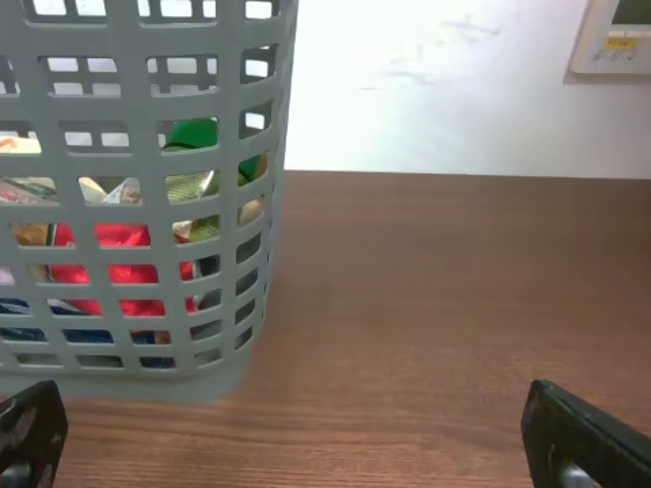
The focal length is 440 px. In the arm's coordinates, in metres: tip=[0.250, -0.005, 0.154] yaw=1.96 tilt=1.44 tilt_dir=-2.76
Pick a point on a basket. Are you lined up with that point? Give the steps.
Basket: at (77, 119)
Spot straight below the gripper: below the picture
Offset right in the picture ≈ -0.082 m
Offset up in the picture ≈ 0.098 m
Picture right, in the arm's axes = (cos(yaw), sin(yaw)) = (cos(1.96), sin(1.96)) = (-0.379, 0.925)
Picture up, in the arm's axes = (-sin(yaw), cos(yaw)) = (-0.925, -0.379)
Move = offset right × picture right + offset up × picture up = -0.082 × (-0.379, 0.925) + 0.098 × (-0.925, -0.379) = (-0.060, -0.113) m
New position = tip + move = (0.250, -0.005) + (-0.060, -0.113) = (0.190, -0.118) m
Distance to move = √((-0.060)² + (-0.113)²) = 0.128 m
Lined up (within 0.02 m)? 0.128 ≥ 0.02, so no
